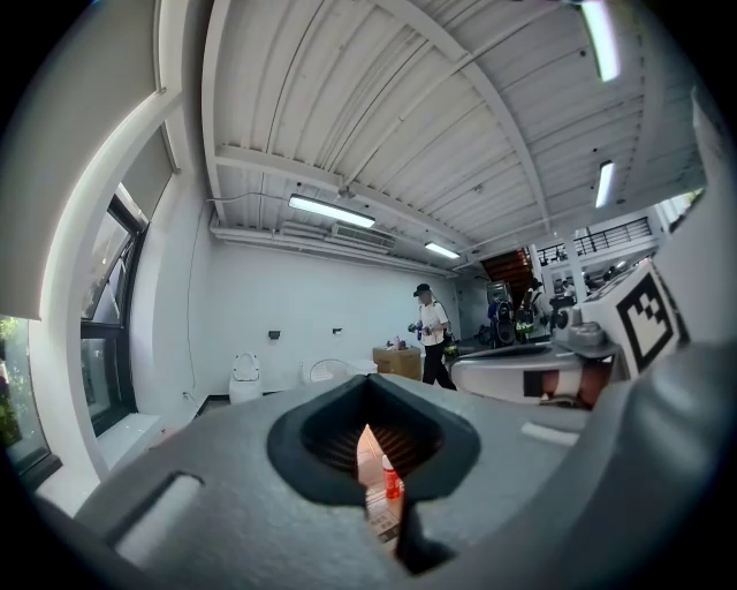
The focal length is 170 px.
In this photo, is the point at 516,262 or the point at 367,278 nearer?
the point at 367,278

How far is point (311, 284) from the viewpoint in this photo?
318.2 centimetres

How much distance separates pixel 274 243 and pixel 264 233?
25.2 cm

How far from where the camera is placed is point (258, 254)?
107.33 inches

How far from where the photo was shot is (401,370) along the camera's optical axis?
3.056 m

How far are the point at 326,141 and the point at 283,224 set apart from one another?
1605mm

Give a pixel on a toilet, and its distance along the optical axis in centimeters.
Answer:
(245, 375), 197.5 centimeters

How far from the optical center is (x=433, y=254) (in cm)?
447.6

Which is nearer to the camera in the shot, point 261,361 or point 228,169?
point 228,169

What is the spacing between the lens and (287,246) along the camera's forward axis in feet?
9.580

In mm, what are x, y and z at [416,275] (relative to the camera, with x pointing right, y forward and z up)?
(1398, 4959, 429)

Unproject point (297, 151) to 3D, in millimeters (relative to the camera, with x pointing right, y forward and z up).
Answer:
(-747, 1472, 1472)

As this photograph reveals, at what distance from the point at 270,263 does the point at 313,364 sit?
1909 millimetres

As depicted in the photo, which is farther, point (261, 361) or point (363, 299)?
point (363, 299)

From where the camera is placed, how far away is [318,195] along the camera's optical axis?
218.5cm

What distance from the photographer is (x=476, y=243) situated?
150.70 inches

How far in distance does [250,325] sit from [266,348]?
453 mm

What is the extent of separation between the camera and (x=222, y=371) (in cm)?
203.7
